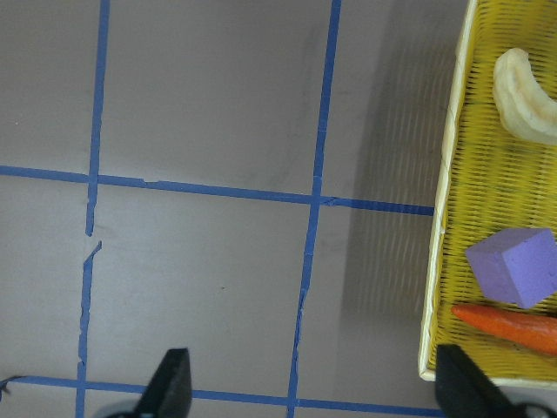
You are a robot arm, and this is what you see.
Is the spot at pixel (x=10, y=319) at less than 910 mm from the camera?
Yes.

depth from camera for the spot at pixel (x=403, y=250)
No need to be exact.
Roughly 458 mm.

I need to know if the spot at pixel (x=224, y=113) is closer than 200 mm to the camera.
No.

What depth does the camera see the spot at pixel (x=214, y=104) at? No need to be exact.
Roughly 437 mm.

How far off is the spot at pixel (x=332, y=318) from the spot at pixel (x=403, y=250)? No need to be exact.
Roughly 112 mm.

